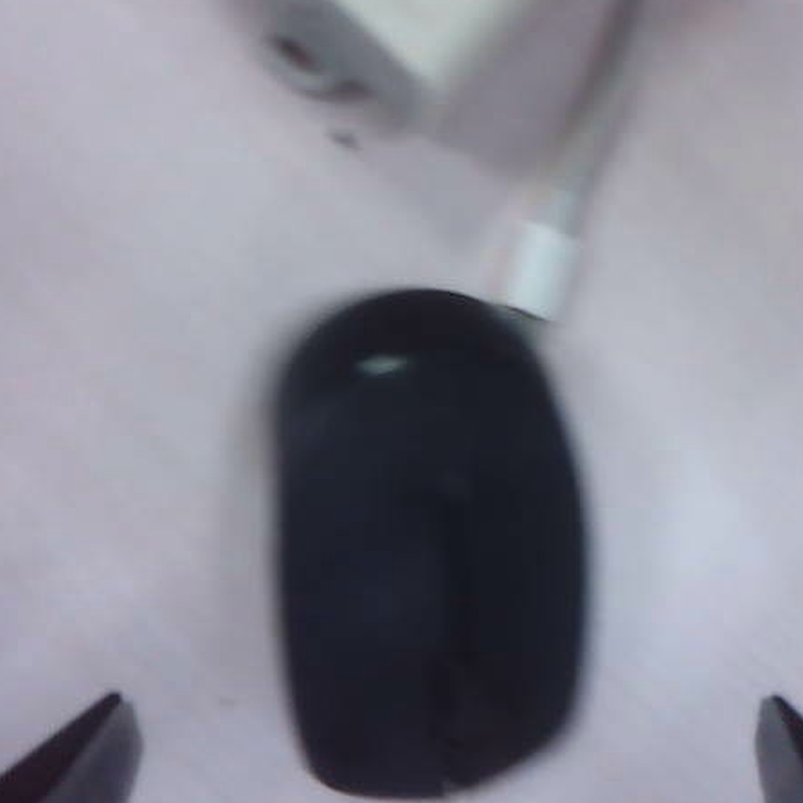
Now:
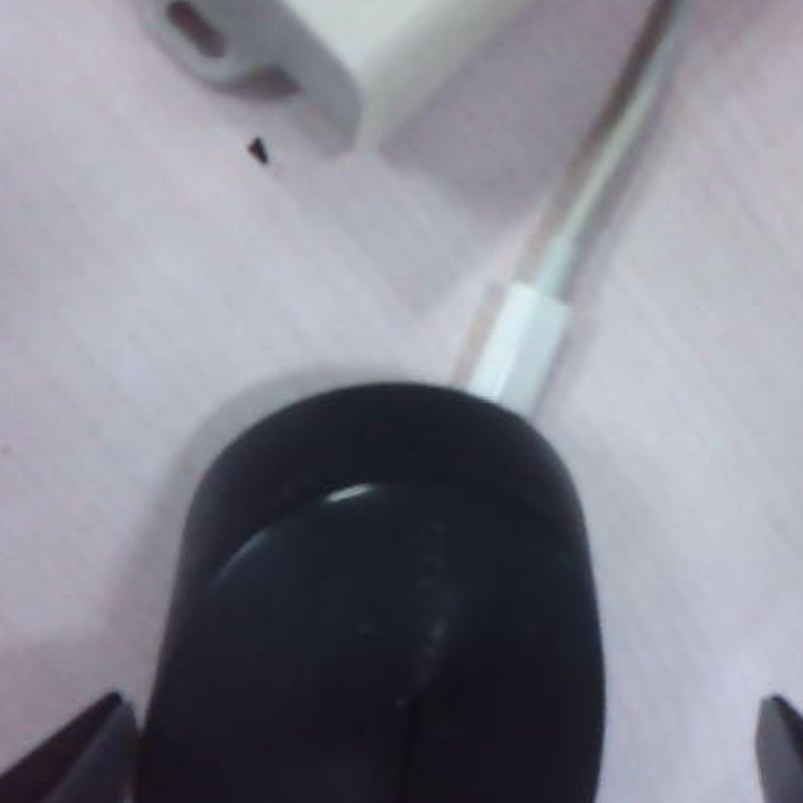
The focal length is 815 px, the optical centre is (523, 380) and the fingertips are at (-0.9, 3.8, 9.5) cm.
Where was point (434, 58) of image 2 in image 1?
[466, 64]
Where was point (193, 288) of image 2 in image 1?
[297, 237]
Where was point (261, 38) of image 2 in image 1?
[345, 60]
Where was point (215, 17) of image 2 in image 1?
[311, 47]
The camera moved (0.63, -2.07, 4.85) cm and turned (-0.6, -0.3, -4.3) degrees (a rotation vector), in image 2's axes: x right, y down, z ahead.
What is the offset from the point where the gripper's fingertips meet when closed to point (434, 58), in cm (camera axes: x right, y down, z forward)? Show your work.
Match in image 1: (466, 64)
Lens distortion: small
Without the rotation = (466, 64) rotated by (0.6, 0.3, 4.3) degrees = (494, 51)
Disparity in x = 494 - 434 = 60 px
Pixels from centre = 494 - 523 = -29 px
Depth = (focal length * move right - pixels from centre * move ahead) / disparity = (815 * 0.63 - (-29) * 4.85) / 60 = (513.45 - (-140.65)) / 60 = 654.1 / 60 = 10.9 cm
Right of the camera = (x - centre x) * depth / focal length = (434 - 523) * 10.9 / 815 = -1.2 cm
Down from the camera = (y - centre y) * depth / focal length = (58 - 380) * 10.9 / 815 = -4.3 cm
Offset = (right, down, depth) - fingertips = (-1.2, -4.3, 10.9) - (-0.9, 3.8, 9.5) = (-0.3, -8.1, 1.4) cm
Is that point where the fingertips would close? no
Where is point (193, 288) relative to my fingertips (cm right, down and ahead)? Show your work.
Match in image 1: (297, 237)
Lens distortion: small
Without the rotation = (297, 237) rotated by (0.6, 0.3, 4.3) degrees = (313, 212)
Disparity in x = 313 - 193 = 120 px
Pixels from centre = 313 - 523 = -210 px
Depth = (focal length * move right - pixels from centre * move ahead) / disparity = (815 * 0.63 - (-210) * 4.85) / 120 = (513.45 - (-1018.5)) / 120 = 1531.95 / 120 = 12.8 cm
Right of the camera = (x - centre x) * depth / focal length = (193 - 523) * 12.8 / 815 = -5.2 cm
Down from the camera = (y - centre y) * depth / focal length = (288 - 380) * 12.8 / 815 = -1.4 cm
Offset = (right, down, depth) - fingertips = (-5.2, -1.4, 12.8) - (-0.9, 3.8, 9.5) = (-4.3, -5.2, 3.3) cm
Is that point where the fingertips would close? no
